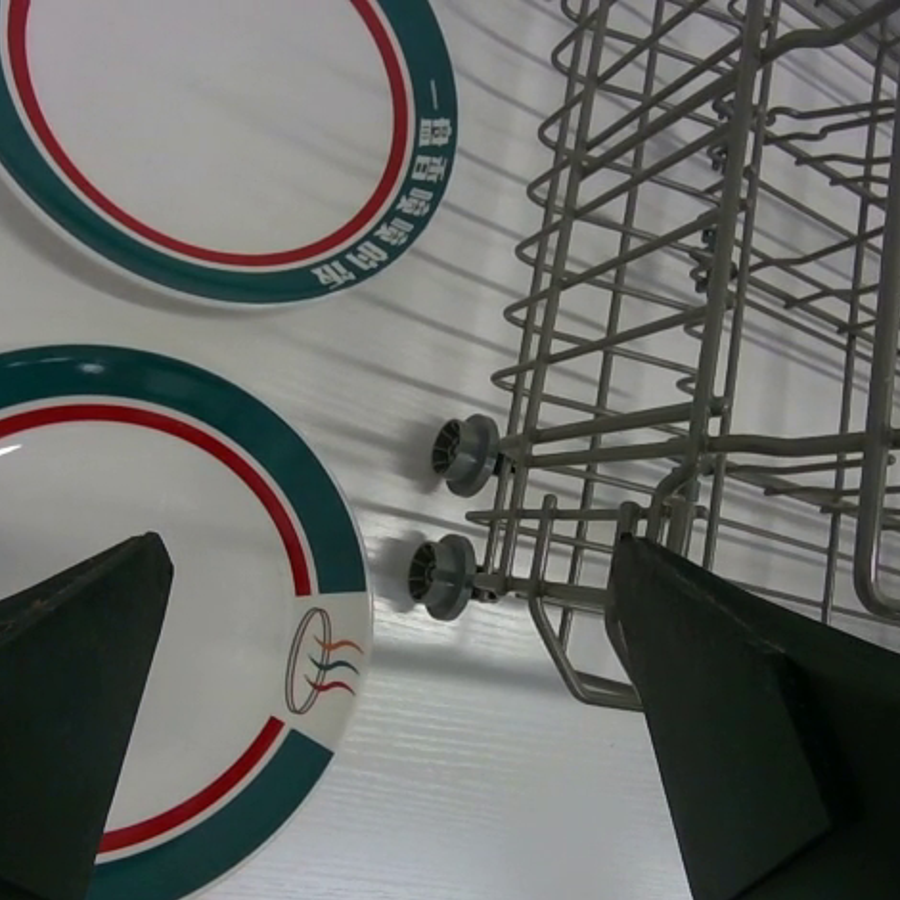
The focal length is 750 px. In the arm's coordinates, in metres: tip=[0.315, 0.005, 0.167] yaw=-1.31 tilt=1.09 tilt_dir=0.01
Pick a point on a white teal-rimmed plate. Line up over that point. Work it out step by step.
White teal-rimmed plate: pixel (236, 152)
Where the gripper would land: (227, 570)
Error right in the picture ~ -0.005 m
Error up in the picture ~ 0.169 m
Picture right, in the arm's axes = (cos(yaw), sin(yaw)) = (cos(-1.31), sin(-1.31)) = (0.258, -0.966)
Picture up, in the arm's axes = (-sin(yaw), cos(yaw)) = (0.966, 0.258)
Move = error right * picture right + error up * picture up = -0.005 * (0.258, -0.966) + 0.169 * (0.966, 0.258) = (0.162, 0.048) m
Goal = tip + move = (0.315, 0.005) + (0.162, 0.048) = (0.477, 0.053) m
Length of the move = sqrt(0.162**2 + 0.048**2) = 0.169 m
Lined up before the move (within 0.02 m)? 0.169 >= 0.02, so no
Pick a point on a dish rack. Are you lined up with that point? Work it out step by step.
Dish rack: pixel (765, 378)
Where the gripper would land: (227, 570)
Error right in the picture ~ 0.302 m
Error up in the picture ~ 0.110 m
Picture right, in the arm's axes = (cos(yaw), sin(yaw)) = (cos(-1.31), sin(-1.31)) = (0.258, -0.966)
Picture up, in the arm's axes = (-sin(yaw), cos(yaw)) = (0.966, 0.258)
Move = error right * picture right + error up * picture up = 0.302 * (0.258, -0.966) + 0.110 * (0.966, 0.258) = (0.184, -0.263) m
Goal = tip + move = (0.315, 0.005) + (0.184, -0.263) = (0.499, -0.258) m
Length of the move = sqrt(0.184**2 + (-0.263)**2) = 0.321 m
Lined up (within 0.02 m)? 0.321 >= 0.02, so no
